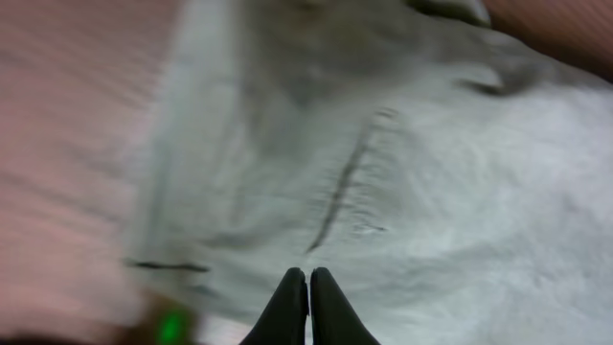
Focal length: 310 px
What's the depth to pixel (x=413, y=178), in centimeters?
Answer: Seen from the camera, pixel (x=413, y=178) lies at a depth of 19.9 cm.
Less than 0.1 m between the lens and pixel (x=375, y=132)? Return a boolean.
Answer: False
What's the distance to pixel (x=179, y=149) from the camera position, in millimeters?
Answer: Looking through the camera, pixel (x=179, y=149) is about 180 mm away.
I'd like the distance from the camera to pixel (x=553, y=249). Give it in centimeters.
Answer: In this image, the depth of pixel (x=553, y=249) is roughly 25.1 cm.
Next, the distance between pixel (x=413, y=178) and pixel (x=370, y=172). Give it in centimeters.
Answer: In the real scene, pixel (x=413, y=178) and pixel (x=370, y=172) are separated by 2.9 cm, point to point.
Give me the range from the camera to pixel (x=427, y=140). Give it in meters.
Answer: The z-distance from the camera to pixel (x=427, y=140) is 0.192 m.
